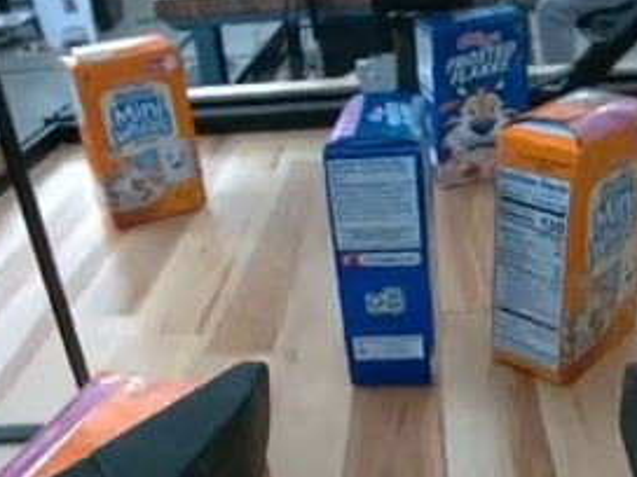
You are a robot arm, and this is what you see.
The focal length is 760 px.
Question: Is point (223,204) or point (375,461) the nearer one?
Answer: point (375,461)

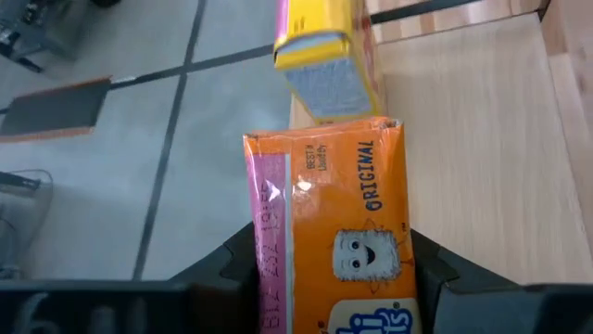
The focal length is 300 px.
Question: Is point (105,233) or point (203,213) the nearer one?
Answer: point (203,213)

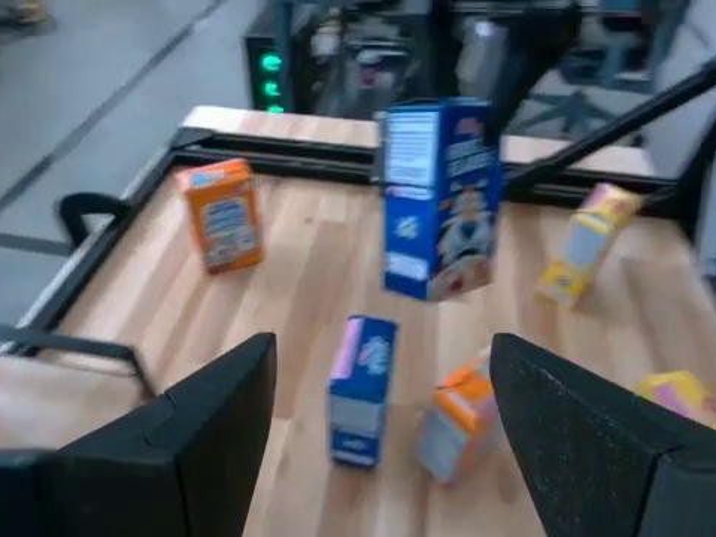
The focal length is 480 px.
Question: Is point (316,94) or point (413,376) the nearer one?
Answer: point (413,376)

